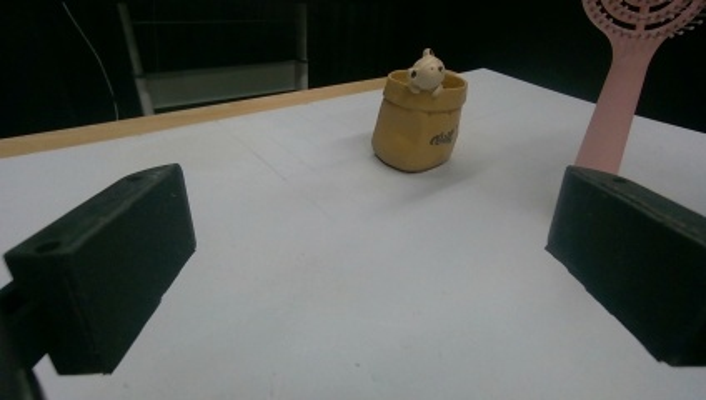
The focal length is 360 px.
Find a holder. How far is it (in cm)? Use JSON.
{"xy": [418, 125], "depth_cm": 31.5}
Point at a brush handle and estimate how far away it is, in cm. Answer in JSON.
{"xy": [613, 117], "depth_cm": 24.5}
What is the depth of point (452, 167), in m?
0.358
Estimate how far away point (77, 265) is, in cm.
5.4
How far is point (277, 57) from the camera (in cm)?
182.1
